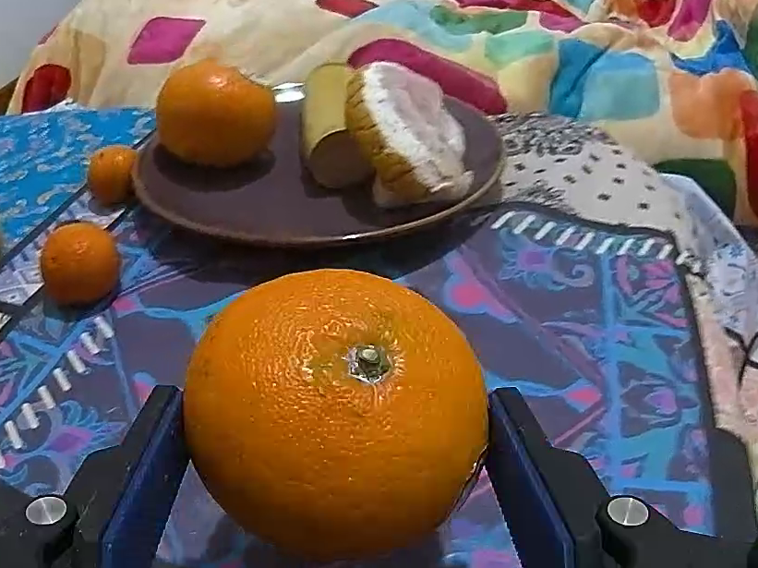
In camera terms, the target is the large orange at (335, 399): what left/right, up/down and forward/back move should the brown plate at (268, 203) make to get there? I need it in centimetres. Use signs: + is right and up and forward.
[3.2, -5.1, -18.2]
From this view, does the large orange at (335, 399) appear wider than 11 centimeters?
No
